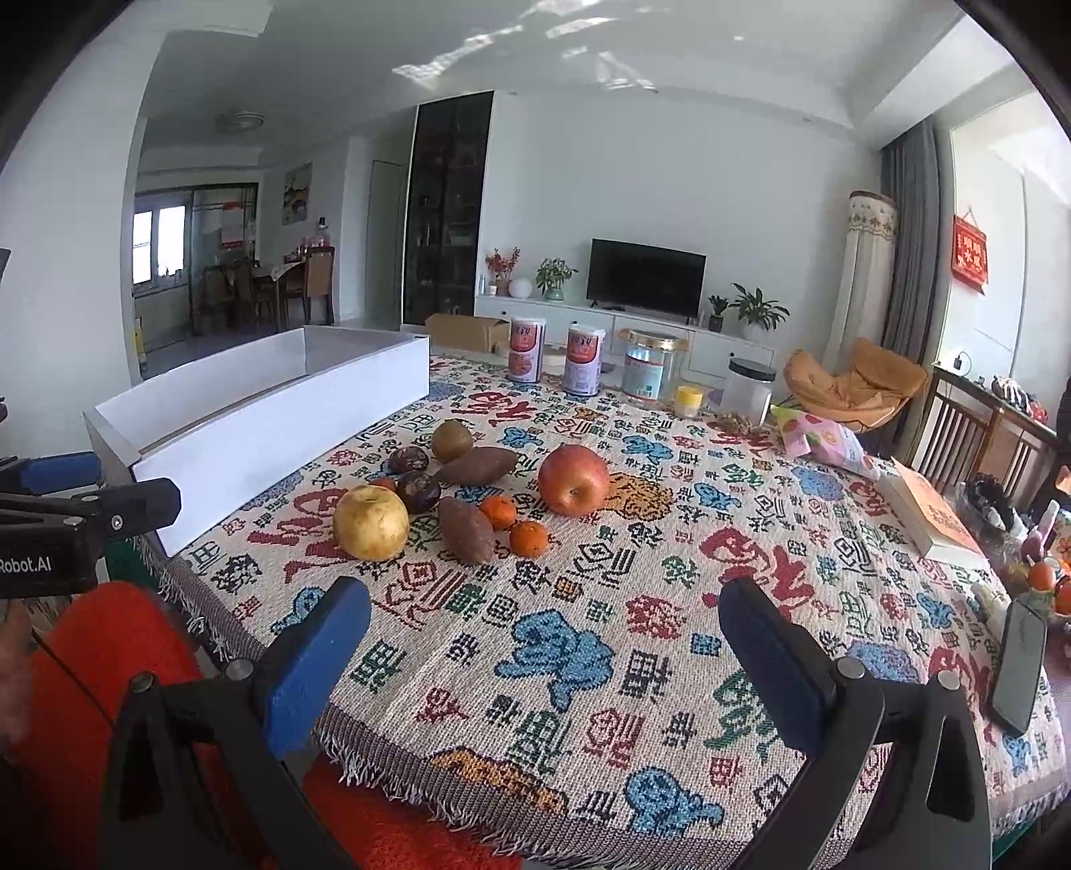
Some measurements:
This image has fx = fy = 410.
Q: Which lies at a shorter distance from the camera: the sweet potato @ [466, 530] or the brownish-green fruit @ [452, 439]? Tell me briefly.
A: Should be the sweet potato.
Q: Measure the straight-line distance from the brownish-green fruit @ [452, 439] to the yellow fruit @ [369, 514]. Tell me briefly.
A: Around 17.5 centimetres, point to point.
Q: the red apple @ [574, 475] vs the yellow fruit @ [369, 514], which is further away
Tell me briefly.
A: the red apple
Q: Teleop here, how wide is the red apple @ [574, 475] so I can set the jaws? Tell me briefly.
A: It measures about 6.6 centimetres.
